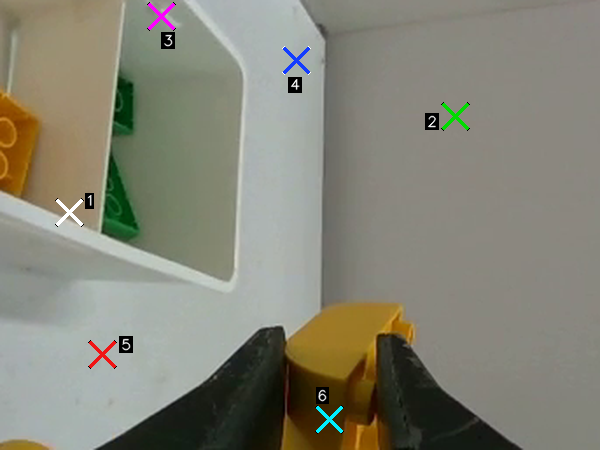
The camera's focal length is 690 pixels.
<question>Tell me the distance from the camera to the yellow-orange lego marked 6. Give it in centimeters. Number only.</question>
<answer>13.5</answer>
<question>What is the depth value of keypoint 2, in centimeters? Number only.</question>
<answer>85.3</answer>
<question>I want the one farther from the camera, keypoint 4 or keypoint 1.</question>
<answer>keypoint 4</answer>
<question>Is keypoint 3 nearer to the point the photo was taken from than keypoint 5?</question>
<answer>yes</answer>
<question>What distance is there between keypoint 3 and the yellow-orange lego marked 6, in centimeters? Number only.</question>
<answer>28.0</answer>
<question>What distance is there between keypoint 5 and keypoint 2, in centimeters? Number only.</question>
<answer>57.5</answer>
